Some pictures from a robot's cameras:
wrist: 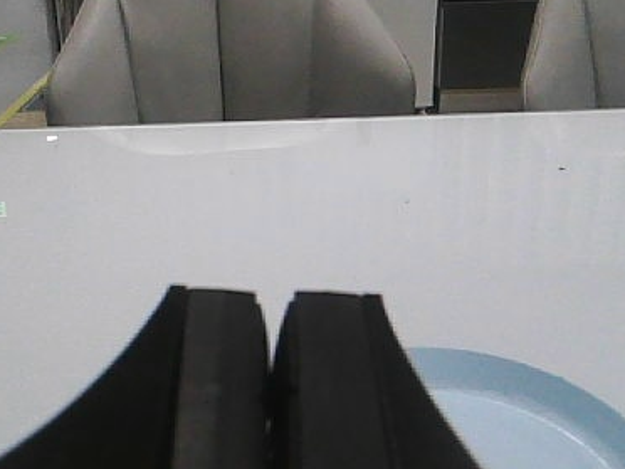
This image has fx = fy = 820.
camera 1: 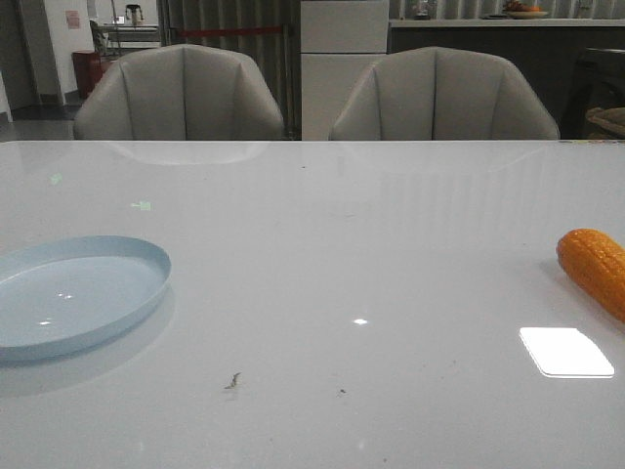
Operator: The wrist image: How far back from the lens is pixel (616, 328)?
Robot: Approximately 507 mm
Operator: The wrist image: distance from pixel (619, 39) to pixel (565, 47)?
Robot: Approximately 88 mm
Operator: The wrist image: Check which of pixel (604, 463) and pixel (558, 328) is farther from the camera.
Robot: Pixel (558, 328)
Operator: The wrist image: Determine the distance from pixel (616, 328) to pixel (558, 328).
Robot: Approximately 33 mm
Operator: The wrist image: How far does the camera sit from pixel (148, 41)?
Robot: Approximately 1090 mm
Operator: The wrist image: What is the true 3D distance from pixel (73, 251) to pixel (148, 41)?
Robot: Approximately 549 mm
